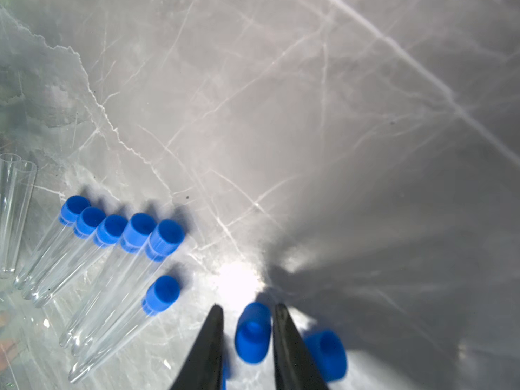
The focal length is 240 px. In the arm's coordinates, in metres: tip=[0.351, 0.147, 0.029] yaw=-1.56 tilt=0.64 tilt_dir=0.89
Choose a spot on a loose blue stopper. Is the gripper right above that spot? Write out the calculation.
Loose blue stopper: pixel (253, 333)
Where the gripper would land: (244, 316)
Error right in the picture ≈ 0.005 m
Error up in the picture ≈ -0.004 m
Picture right, in the arm's axes = (cos(yaw), sin(yaw)) = (cos(-1.56), sin(-1.56)) = (0.011, -1.000)
Picture up, in the arm's axes = (-sin(yaw), cos(yaw)) = (1.000, 0.011)
Move = error right * picture right + error up * picture up = 0.005 * (0.011, -1.000) + (-0.004) * (1.000, 0.011) = (-0.004, -0.005) m
Target = tip + move = (0.351, 0.147) + (-0.004, -0.005) = (0.347, 0.142) m
Distance to move = sqrt((-0.004)^2 + (-0.005)^2) = 0.006 m
Lined up (within 0.02 m)? 0.006 < 0.02, so yes
